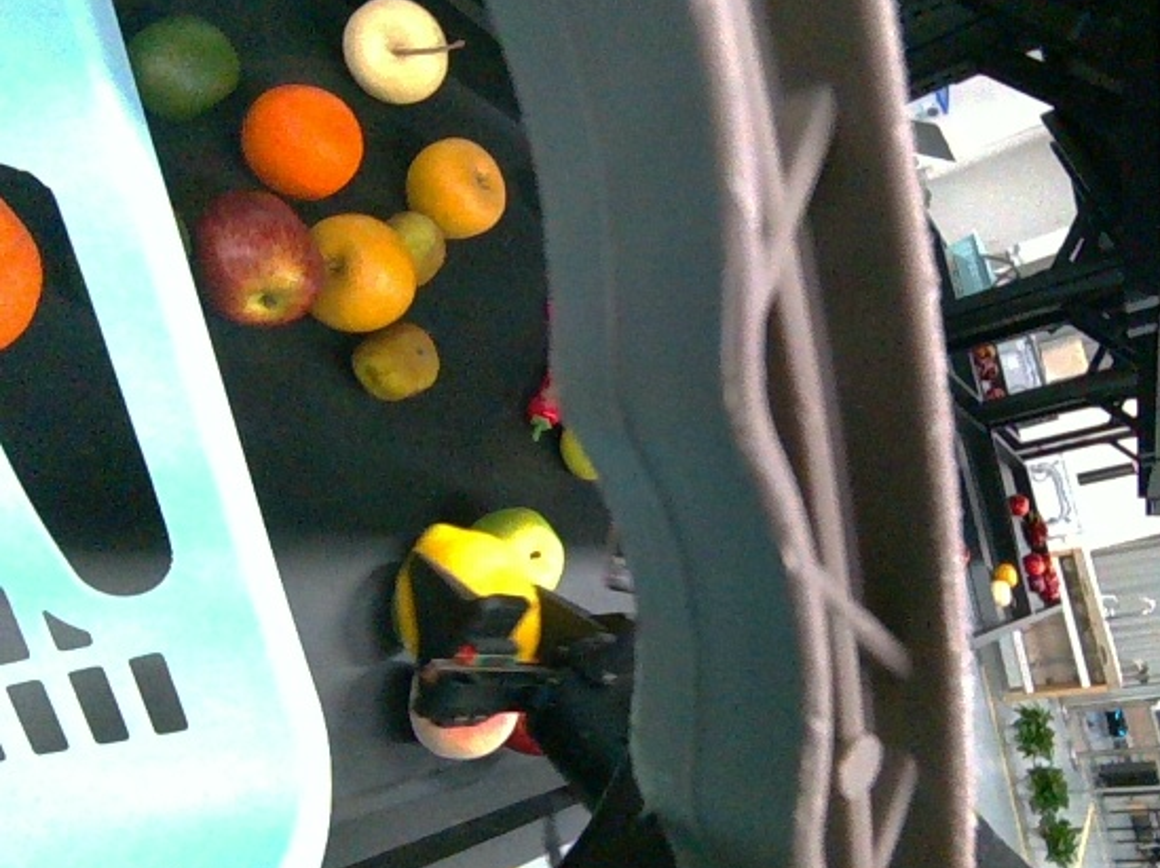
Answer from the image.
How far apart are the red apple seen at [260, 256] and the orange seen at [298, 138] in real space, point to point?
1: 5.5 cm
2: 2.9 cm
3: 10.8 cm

3

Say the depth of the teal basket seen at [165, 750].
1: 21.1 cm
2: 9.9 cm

1

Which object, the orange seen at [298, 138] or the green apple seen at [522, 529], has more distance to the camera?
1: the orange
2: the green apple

2

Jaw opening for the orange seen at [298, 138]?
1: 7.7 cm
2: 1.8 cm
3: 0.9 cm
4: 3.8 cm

1

